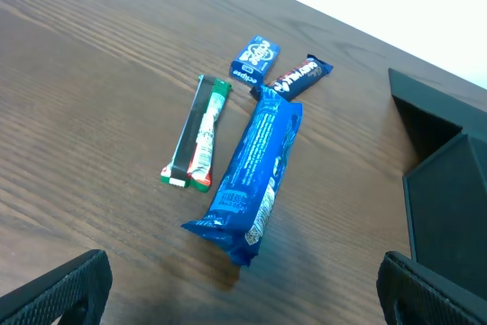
is the small blue packet near (254, 59) farther from the camera than the long blue bar near (252, 176) or closer? one word please Farther.
is the dark bar near (298, 77) on the left or right of the robot's hand in this shot? Right.
To end up at the long blue bar near (252, 176), does the dark bar near (298, 77) have to move farther from the camera or closer to it? Closer.
Should the gripper move up or down in the image if it needs to get away from the small blue packet near (254, 59)? Down.
Is the gripper's alignment error with respect to the long blue bar near (252, 176) more than 0.5in? Yes.
